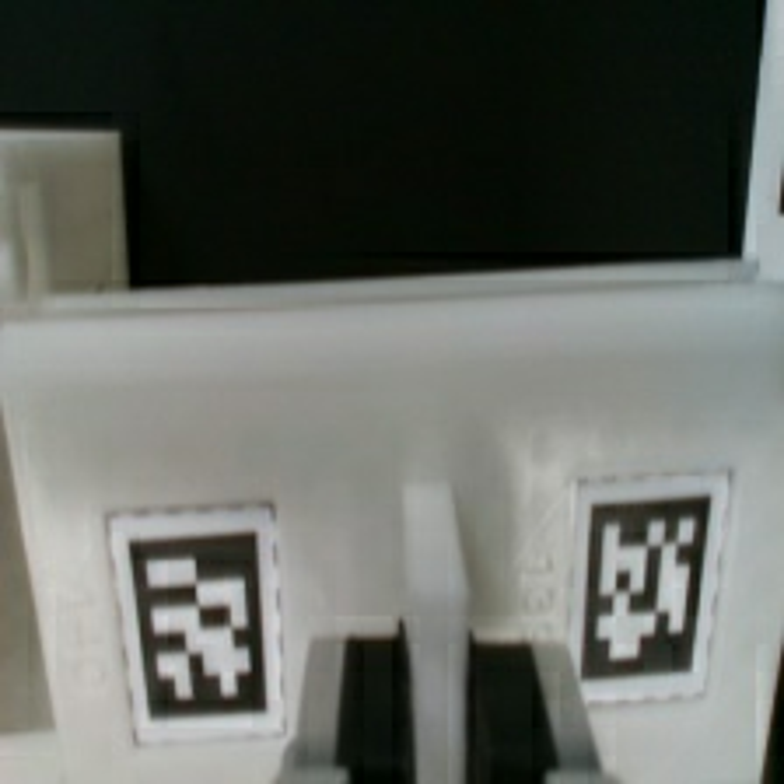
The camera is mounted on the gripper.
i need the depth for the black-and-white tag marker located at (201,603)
Approximately 11.7 centimeters.
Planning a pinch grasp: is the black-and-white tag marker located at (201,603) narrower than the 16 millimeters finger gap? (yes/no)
No.
